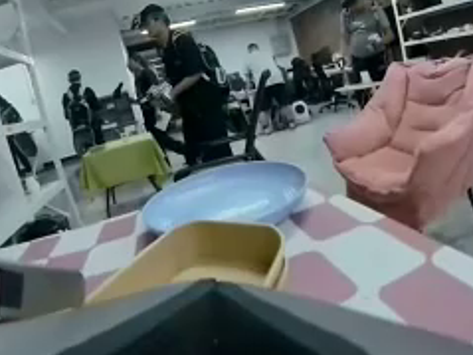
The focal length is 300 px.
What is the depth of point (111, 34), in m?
4.979
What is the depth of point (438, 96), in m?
1.322
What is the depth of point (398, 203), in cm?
109.1
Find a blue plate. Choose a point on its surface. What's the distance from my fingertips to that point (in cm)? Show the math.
Where the fingertips would meet: at (203, 280), depth ≈ 10.7 cm
Blue plate: at (244, 191), depth ≈ 49.6 cm
Ahead = object depth - fingertip depth = 49.6 - 10.7 = 38.9 cm
Right of the fingertips ≈ 4.5 cm
Down from the fingertips ≈ 3.4 cm
Straight-line distance = √(ahead² + right² + down²) = √(38.9² + 4.5² + 3.4²) = 39.3 cm
